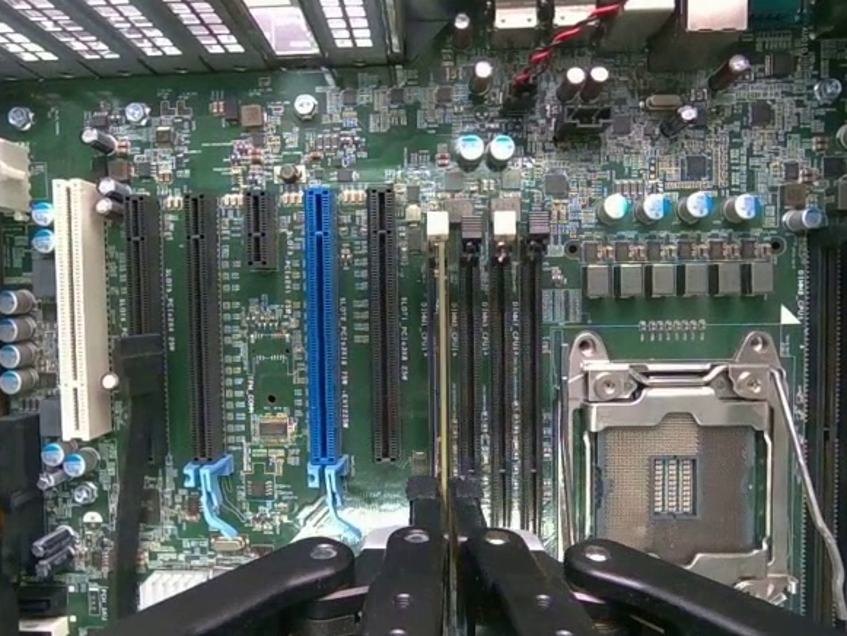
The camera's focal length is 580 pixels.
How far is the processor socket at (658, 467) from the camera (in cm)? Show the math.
Physical size ~ 7.6 cm
Edges: (561, 467), (790, 467)
Apparent size = 790 - 561 = 229 px
Depth = focal length * physical size / apparent size = 580 * 7.6 / 229 = 19.2 cm
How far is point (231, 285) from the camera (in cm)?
19.9
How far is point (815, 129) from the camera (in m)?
0.187
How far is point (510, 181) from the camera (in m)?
0.192
